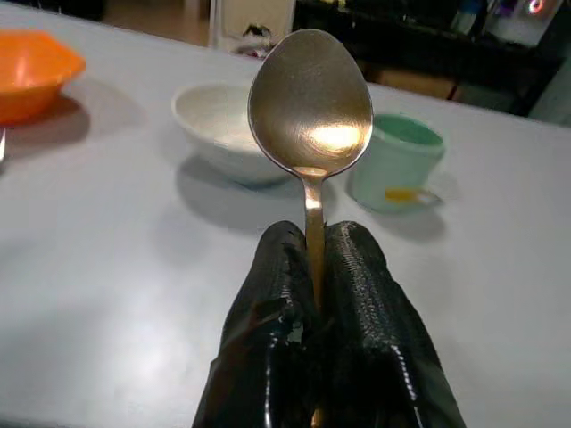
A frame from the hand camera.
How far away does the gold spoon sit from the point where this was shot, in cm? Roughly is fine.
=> roughly 13 centimeters
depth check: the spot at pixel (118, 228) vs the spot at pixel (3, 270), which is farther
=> the spot at pixel (118, 228)
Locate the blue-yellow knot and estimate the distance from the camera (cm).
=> blue-yellow knot not visible
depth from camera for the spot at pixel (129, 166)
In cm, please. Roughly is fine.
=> roughly 35 centimeters
